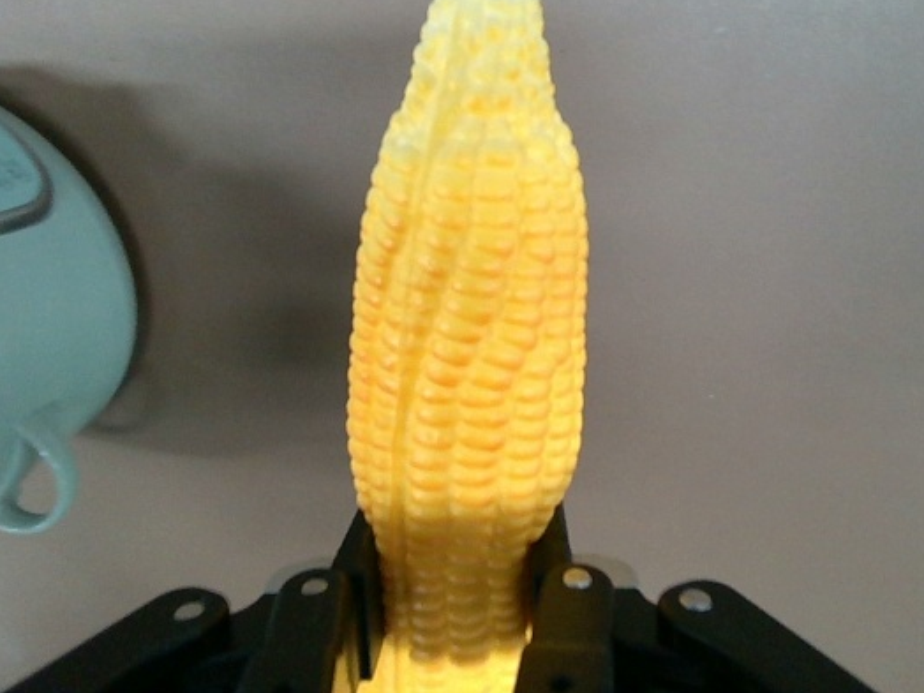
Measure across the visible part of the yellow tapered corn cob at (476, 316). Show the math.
Actual size ≈ 4.0 cm
Edge pixels: (356, 311), (583, 322)
Size in pixels = √((583 − 356)² + (322 − 311)²) = 227 px
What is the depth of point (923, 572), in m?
0.454
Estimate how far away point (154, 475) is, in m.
0.500
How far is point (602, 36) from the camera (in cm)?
35.3
